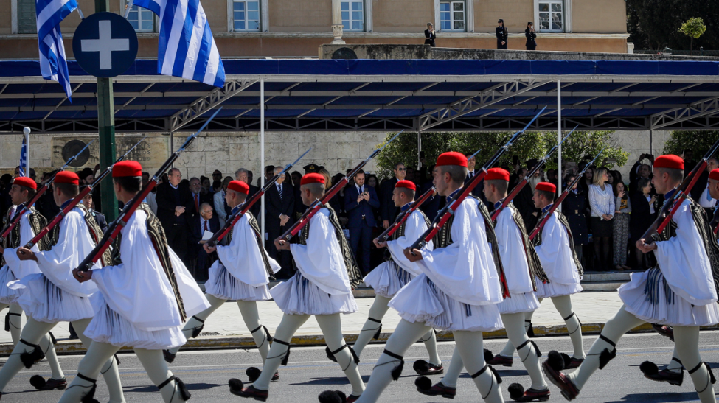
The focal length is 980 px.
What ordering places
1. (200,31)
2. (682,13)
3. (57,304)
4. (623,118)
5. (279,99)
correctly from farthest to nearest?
(682,13), (623,118), (279,99), (200,31), (57,304)

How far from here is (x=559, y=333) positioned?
12.8 metres

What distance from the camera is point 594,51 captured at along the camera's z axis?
42.9m

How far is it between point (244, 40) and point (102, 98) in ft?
93.2

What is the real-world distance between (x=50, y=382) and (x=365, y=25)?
32.8 m

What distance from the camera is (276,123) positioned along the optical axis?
22272 mm

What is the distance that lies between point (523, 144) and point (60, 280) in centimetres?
2842

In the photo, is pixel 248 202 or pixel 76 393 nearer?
pixel 76 393

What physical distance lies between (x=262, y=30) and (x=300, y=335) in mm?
28498

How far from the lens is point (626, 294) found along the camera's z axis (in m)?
7.59

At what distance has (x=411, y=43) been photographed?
41.0 metres

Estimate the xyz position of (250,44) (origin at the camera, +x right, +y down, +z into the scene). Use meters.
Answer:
(-4.34, -6.24, 39.00)

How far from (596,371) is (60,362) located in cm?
583

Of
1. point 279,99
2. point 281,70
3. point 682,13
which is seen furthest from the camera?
point 682,13

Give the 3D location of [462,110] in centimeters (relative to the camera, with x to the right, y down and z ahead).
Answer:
(219, -193, 2084)

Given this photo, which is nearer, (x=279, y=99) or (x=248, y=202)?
(x=248, y=202)

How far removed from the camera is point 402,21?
133 feet

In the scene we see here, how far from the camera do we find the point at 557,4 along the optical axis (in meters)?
42.2

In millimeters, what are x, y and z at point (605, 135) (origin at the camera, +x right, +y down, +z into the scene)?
(9885, -2641, 39550)

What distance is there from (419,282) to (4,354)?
254 inches

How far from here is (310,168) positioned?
1730cm

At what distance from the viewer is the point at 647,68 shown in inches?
688

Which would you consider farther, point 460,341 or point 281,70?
point 281,70
